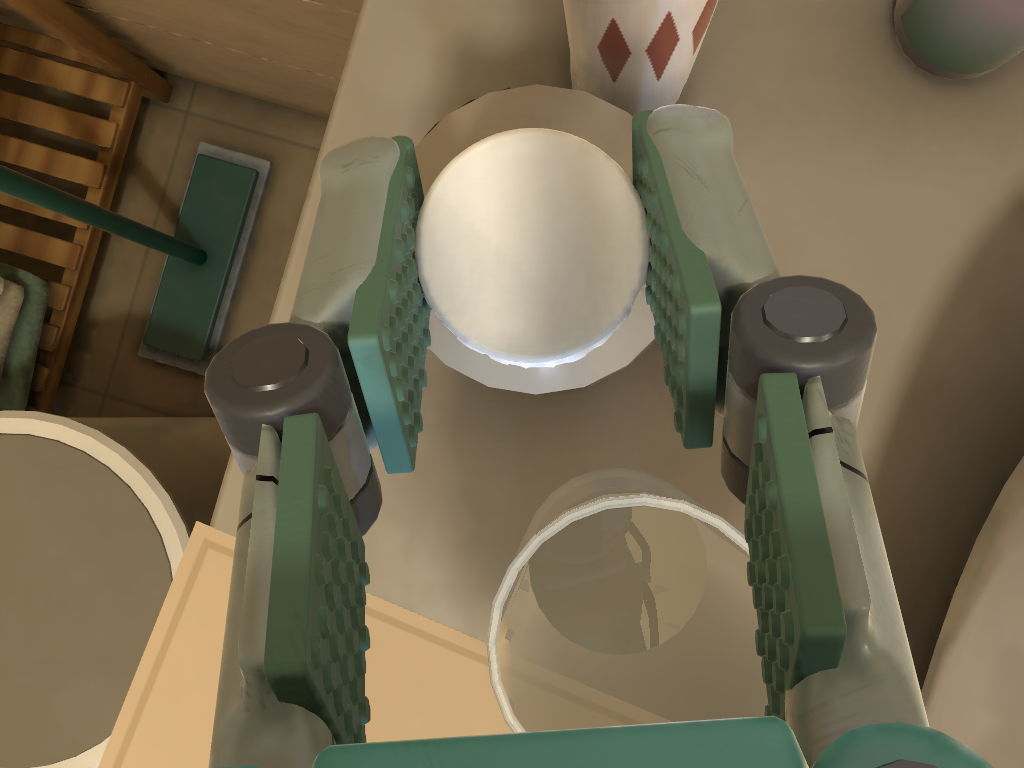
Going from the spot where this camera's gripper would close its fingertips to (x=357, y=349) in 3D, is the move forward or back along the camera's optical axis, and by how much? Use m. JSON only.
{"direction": "back", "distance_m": 0.027}

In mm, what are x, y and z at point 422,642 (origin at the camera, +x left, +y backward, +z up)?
(32, -342, -92)

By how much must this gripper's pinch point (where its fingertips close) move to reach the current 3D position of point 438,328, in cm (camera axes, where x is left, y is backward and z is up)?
(1.8, -6.6, -0.7)

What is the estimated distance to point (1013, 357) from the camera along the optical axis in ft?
1.08

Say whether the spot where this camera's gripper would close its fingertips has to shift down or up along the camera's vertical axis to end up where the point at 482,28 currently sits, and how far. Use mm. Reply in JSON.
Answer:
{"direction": "up", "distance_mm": 108}

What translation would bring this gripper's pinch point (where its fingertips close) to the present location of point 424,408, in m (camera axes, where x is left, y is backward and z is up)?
(0.034, -0.208, -0.027)

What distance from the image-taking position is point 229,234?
3.460 feet

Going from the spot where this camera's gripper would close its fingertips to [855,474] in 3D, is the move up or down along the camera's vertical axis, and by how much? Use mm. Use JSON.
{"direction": "down", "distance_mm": 28}

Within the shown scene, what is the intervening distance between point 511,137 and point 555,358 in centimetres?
3.1

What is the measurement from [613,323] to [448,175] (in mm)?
30

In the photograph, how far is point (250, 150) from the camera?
1080 mm

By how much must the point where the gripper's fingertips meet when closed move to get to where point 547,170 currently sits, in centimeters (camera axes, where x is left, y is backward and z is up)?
(-0.2, 0.4, 1.1)

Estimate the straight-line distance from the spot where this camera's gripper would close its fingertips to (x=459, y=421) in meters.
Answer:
0.21

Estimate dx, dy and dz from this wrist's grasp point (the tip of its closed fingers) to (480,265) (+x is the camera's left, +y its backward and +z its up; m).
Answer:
(0.007, 0.003, -0.002)

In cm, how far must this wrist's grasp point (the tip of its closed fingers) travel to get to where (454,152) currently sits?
6.8

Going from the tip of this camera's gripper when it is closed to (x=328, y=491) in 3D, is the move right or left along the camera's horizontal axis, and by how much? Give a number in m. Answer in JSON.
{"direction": "left", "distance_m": 0.021}

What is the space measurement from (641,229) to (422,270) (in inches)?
1.20

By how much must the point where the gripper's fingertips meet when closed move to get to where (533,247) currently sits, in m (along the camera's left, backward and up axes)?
(0.000, 0.004, 0.000)

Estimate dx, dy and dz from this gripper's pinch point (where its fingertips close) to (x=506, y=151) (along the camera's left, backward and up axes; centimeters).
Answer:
(0.4, 0.3, 1.3)

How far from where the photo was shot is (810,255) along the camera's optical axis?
335 millimetres
